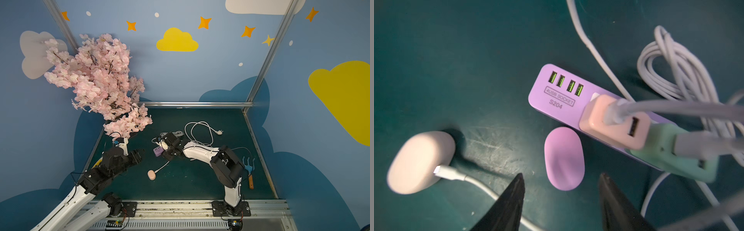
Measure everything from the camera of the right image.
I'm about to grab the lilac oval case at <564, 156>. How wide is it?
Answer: Around 1.6 in.
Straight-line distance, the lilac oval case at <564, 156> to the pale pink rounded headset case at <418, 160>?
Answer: Around 5.7 in.
